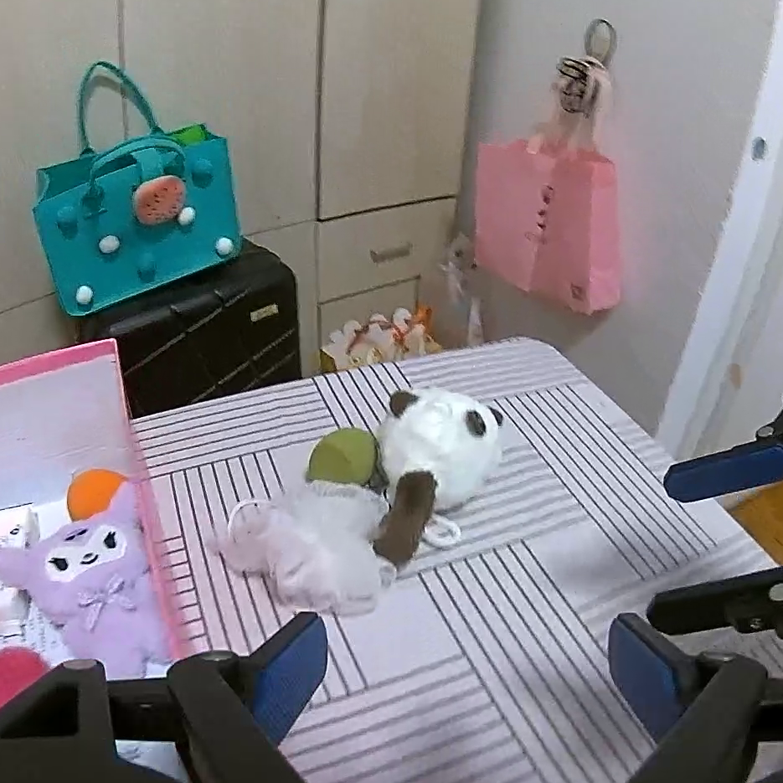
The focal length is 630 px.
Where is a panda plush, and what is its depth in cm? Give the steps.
Location: (448, 452)
Edge pixels: (437, 542), (439, 388)
Span in the image = √((439 − 437)² + (542 − 388)²) = 154 px
Real span ≈ 9.2 cm
Depth = focal length × real span ÷ span in the image = 630 × 9.2 ÷ 154 = 37.6 cm
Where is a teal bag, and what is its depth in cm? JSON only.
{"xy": [138, 213], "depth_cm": 68.9}
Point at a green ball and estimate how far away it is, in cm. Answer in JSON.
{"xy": [341, 458], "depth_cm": 36.9}
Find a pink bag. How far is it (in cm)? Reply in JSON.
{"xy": [553, 213], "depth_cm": 96.9}
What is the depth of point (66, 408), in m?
0.312
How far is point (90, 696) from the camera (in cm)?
7.3
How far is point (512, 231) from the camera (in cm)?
105.3
